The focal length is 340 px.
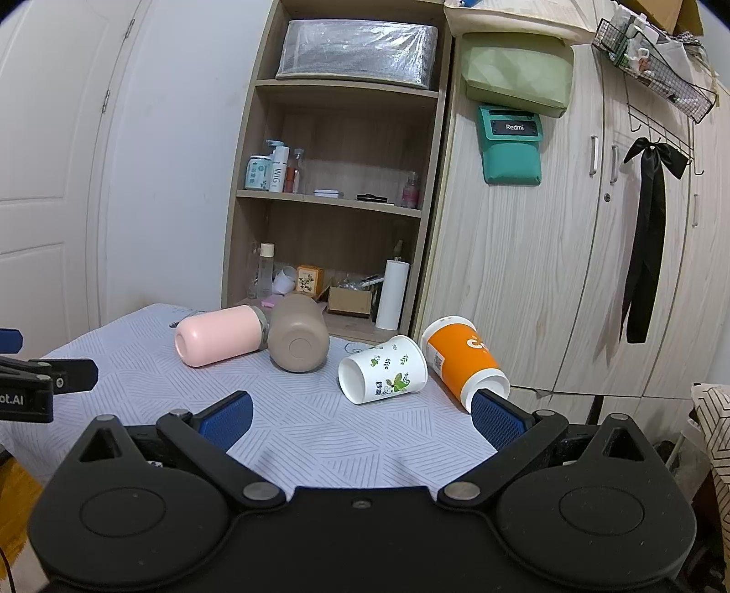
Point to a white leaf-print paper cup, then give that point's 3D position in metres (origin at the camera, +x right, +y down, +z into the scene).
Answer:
[383, 370], at (0.022, 0.057, 0.348)

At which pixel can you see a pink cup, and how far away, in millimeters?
[219,335], 370 millimeters

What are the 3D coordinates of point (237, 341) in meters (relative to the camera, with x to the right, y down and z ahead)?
(-0.151, 0.032, 0.389)

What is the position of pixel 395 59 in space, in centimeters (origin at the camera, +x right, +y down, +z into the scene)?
(7.7, -60.0, 62.6)

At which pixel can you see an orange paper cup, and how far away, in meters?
(463, 361), 0.385 meters

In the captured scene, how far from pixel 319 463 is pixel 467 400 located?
187 millimetres

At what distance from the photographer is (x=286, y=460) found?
0.26m

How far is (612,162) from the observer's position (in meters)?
0.59

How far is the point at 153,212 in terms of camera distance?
44.98 inches

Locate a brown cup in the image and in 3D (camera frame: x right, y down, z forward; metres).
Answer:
(299, 340), at (-0.072, 0.029, 0.384)

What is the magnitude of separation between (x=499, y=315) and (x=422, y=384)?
42.4 cm

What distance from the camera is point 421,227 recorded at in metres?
0.75

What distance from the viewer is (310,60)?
641 millimetres

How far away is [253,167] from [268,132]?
18.0cm

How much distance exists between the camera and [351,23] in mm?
599

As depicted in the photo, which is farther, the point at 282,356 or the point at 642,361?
the point at 642,361

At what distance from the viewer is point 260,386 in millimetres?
359

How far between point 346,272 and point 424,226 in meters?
0.37

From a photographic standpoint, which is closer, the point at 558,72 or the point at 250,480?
the point at 250,480

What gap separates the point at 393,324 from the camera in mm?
879

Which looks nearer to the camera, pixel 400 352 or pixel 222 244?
pixel 400 352
